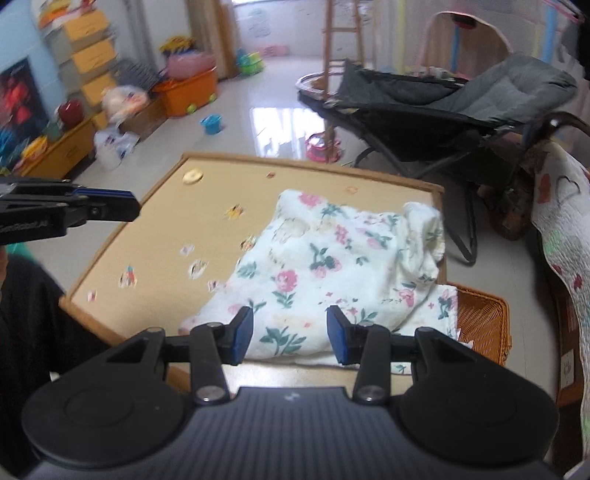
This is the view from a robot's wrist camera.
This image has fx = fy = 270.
Seen from the camera, the surface at column 485, row 102 lies at a depth of 68.8 centimetres.
The surface at column 478, row 226 is more remote from the camera than the surface at column 106, row 242 by 58.4 centimetres.
The depth of the surface at column 233, row 295 minus the depth of the surface at column 59, row 229 comes out to 15.2 centimetres.
The surface at column 217, row 91 has a depth from the camera of 235.5 centimetres.
The depth at the surface at column 265, row 113 is 184.4 centimetres.
